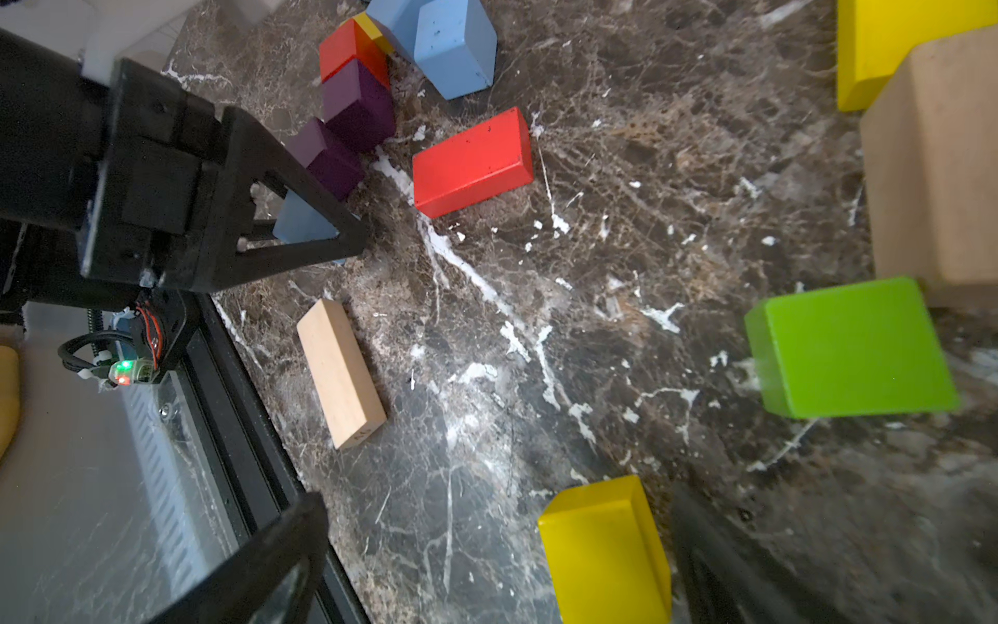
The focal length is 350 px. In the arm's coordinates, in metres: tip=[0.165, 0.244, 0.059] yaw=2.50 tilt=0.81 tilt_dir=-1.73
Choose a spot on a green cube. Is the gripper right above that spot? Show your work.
Green cube: at (848, 346)
Spot straight below the gripper: (555, 473)
Error right in the picture ≈ 0.085 m
Error up in the picture ≈ 0.040 m
Picture right, in the arm's axes = (cos(yaw), sin(yaw)) = (cos(2.50), sin(2.50)) = (-0.801, 0.598)
Picture up, in the arm's axes = (-sin(yaw), cos(yaw)) = (-0.598, -0.801)
Move = error right * picture right + error up * picture up = 0.085 * (-0.801, 0.598) + 0.040 * (-0.598, -0.801) = (-0.092, 0.019) m
Target = tip + move = (0.165, 0.244) + (-0.092, 0.019) = (0.073, 0.263) m
Distance to move = sqrt((-0.092)^2 + 0.019^2) = 0.094 m
Lined up (within 0.02 m)? 0.094 >= 0.02, so no
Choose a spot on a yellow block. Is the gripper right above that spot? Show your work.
Yellow block: at (605, 551)
Spot straight below the gripper: (555, 473)
Error right in the picture ≈ 0.024 m
Error up in the picture ≈ -0.012 m
Picture right, in the arm's axes = (cos(yaw), sin(yaw)) = (cos(2.50), sin(2.50)) = (-0.801, 0.598)
Picture up, in the arm's axes = (-sin(yaw), cos(yaw)) = (-0.598, -0.801)
Move = error right * picture right + error up * picture up = 0.024 * (-0.801, 0.598) + (-0.012) * (-0.598, -0.801) = (-0.012, 0.024) m
Target = tip + move = (0.165, 0.244) + (-0.012, 0.024) = (0.153, 0.268) m
Distance to move = sqrt((-0.012)^2 + 0.024^2) = 0.027 m
Lined up (within 0.02 m)? 0.027 >= 0.02, so no
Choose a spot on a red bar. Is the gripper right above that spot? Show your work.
Red bar: at (470, 161)
Spot straight below the gripper: (555, 473)
Error right in the picture ≈ -0.032 m
Error up in the picture ≈ 0.130 m
Picture right, in the arm's axes = (cos(yaw), sin(yaw)) = (cos(2.50), sin(2.50)) = (-0.801, 0.598)
Picture up, in the arm's axes = (-sin(yaw), cos(yaw)) = (-0.598, -0.801)
Move = error right * picture right + error up * picture up = -0.032 * (-0.801, 0.598) + 0.130 * (-0.598, -0.801) = (-0.052, -0.123) m
Target = tip + move = (0.165, 0.244) + (-0.052, -0.123) = (0.113, 0.121) m
Distance to move = sqrt((-0.052)^2 + (-0.123)^2) = 0.134 m
Lined up (within 0.02 m)? 0.134 >= 0.02, so no
